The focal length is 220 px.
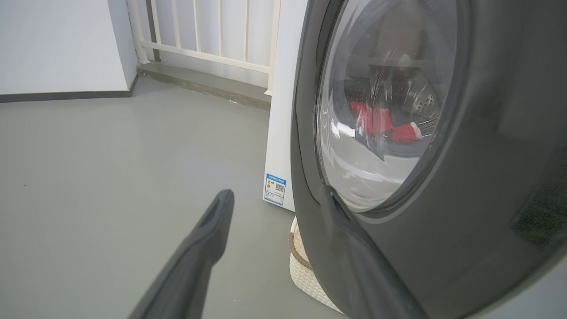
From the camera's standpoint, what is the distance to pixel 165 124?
1.029m

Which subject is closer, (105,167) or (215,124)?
(105,167)

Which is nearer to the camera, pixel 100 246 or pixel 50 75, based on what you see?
pixel 100 246

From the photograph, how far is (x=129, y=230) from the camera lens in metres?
0.544

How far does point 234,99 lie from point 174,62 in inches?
20.65

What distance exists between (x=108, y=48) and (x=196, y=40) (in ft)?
1.466

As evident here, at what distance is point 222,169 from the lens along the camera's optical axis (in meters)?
0.809

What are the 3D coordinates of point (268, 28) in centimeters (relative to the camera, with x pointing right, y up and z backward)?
(-7.1, 63.7, -105.8)

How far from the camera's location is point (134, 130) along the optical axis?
3.140 feet

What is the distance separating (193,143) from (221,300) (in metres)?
0.648

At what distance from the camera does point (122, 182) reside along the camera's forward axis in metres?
0.683

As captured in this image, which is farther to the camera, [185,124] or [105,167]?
[185,124]

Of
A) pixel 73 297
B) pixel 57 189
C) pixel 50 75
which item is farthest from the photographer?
pixel 50 75

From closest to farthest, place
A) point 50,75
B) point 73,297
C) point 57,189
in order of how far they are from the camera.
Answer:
point 73,297
point 57,189
point 50,75

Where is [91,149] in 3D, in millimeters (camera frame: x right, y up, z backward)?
(-749, 25, -811)

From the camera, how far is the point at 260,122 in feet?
3.776

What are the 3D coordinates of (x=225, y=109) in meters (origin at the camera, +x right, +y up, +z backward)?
(-0.329, 0.263, -1.224)

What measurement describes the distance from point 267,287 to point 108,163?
0.710 meters

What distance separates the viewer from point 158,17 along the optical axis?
121.8 centimetres

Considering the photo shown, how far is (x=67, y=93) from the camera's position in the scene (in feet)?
3.615

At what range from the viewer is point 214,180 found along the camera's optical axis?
75.5 centimetres

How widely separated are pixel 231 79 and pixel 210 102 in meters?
0.197

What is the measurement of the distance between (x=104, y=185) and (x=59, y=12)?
966 mm
